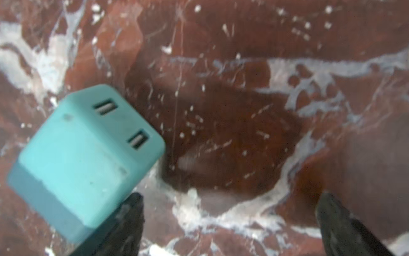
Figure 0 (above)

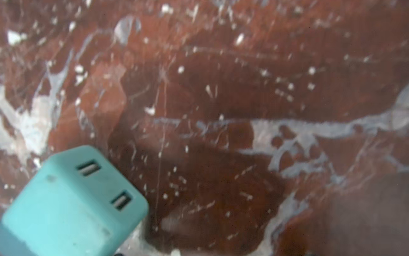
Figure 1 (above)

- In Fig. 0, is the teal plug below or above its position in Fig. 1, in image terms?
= above
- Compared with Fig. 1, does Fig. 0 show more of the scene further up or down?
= down
